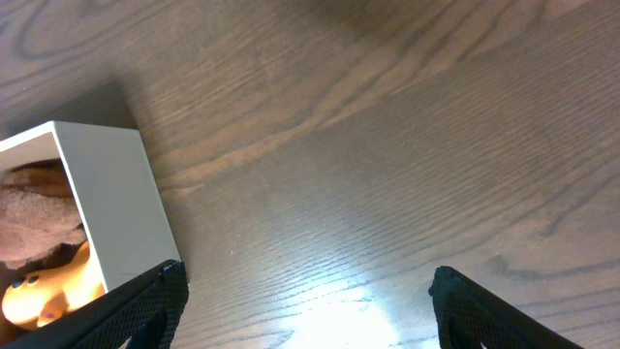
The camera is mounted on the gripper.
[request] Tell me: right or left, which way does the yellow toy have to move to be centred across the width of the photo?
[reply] Right.
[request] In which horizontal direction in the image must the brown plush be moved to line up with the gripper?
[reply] Right.
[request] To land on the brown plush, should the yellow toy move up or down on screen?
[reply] Up.
